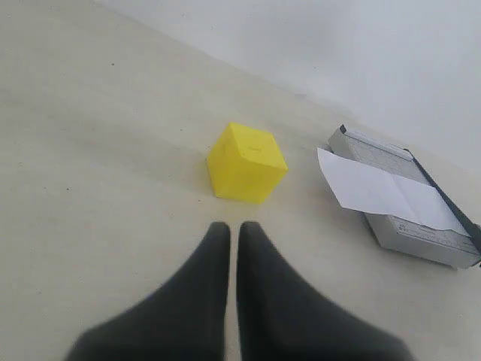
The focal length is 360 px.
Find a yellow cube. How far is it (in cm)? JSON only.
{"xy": [246, 165], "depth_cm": 36.6}
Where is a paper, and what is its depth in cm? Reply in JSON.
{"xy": [363, 187], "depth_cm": 50.1}
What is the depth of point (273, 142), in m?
0.42
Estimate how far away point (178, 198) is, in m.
0.37
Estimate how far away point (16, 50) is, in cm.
40.8
